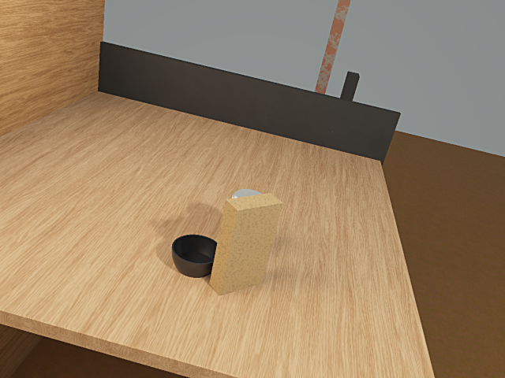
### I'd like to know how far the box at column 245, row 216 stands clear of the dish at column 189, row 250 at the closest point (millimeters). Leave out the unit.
8

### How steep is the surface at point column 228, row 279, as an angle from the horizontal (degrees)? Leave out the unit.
90

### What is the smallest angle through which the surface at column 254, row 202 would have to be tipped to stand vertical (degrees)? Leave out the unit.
89

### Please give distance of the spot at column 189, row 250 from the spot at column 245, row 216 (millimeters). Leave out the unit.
190

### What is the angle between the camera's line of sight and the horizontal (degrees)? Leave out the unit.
26

